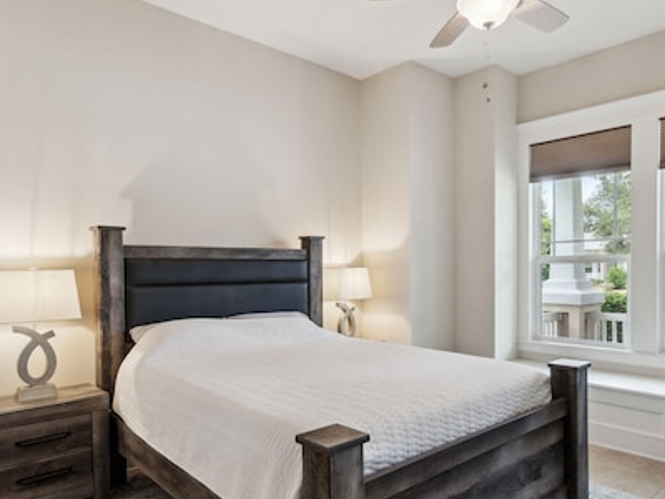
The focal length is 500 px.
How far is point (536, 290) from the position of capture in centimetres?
421

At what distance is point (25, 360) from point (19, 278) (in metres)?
0.43

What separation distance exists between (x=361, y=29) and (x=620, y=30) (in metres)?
1.83

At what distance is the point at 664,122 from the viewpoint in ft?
11.2

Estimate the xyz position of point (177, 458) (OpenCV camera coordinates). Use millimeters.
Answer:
(-628, 859, 2100)

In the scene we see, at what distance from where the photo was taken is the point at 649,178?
3.47 m

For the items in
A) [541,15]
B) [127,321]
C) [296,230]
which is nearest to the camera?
[541,15]

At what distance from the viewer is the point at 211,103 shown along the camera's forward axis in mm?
3676

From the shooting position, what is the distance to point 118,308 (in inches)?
119

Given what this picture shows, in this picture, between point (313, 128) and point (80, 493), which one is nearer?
point (80, 493)

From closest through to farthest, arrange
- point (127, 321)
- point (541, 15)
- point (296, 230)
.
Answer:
point (541, 15)
point (127, 321)
point (296, 230)

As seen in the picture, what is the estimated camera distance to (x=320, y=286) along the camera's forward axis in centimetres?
391

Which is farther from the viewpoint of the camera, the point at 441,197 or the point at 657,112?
the point at 441,197

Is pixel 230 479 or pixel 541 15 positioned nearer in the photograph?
pixel 230 479

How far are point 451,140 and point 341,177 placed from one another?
40.8 inches

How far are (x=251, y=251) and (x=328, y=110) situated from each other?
1.48 m

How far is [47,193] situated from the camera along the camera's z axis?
119 inches

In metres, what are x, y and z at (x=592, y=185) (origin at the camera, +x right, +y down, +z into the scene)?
(2.14, -0.53, 3.92)

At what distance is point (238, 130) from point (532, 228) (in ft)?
8.45

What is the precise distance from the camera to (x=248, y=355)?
2.78 metres

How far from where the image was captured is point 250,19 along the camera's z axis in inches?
139

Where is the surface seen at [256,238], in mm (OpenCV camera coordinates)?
(-548, -75, 3844)

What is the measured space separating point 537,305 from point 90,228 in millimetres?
3434
